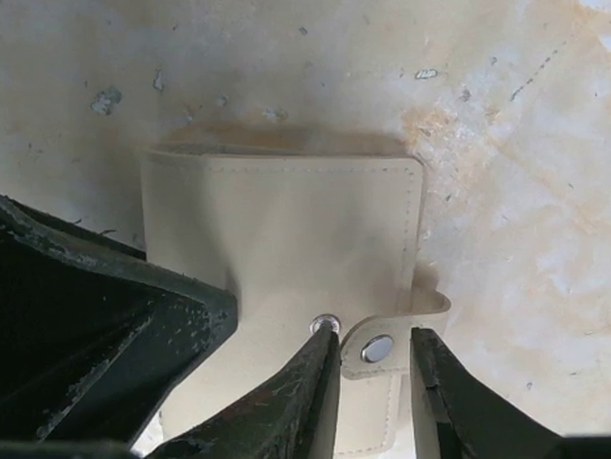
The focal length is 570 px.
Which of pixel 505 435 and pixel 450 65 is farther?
pixel 450 65

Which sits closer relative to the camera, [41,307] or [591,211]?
[41,307]

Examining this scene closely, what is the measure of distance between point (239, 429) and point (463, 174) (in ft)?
0.367

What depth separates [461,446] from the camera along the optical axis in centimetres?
7.1

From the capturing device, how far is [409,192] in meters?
0.156

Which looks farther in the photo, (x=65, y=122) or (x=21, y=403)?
(x=65, y=122)

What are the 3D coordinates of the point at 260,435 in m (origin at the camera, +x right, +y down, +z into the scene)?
(-0.006, 0.029, 0.079)

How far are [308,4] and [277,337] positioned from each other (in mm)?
92

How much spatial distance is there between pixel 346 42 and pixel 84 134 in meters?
0.075

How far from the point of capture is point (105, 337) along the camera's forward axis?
12.1 cm

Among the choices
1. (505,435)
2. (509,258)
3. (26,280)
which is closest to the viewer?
(505,435)

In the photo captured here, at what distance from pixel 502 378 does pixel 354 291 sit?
73 mm

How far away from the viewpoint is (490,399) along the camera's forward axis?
0.294 feet

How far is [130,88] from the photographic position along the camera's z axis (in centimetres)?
16.0

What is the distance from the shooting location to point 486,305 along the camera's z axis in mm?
184

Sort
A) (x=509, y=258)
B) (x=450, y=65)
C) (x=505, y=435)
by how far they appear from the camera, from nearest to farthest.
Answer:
(x=505, y=435) < (x=450, y=65) < (x=509, y=258)

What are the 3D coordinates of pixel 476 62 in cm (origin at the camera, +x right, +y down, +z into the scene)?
(4.8, -4.7, 15.5)

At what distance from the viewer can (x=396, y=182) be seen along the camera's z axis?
0.154 meters

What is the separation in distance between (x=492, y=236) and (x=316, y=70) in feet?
0.243

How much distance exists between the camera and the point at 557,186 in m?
0.168

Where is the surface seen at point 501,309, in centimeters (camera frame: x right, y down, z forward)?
(6.7, 2.7, 18.5)

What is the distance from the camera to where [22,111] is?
16.3cm

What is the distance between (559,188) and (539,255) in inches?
0.92
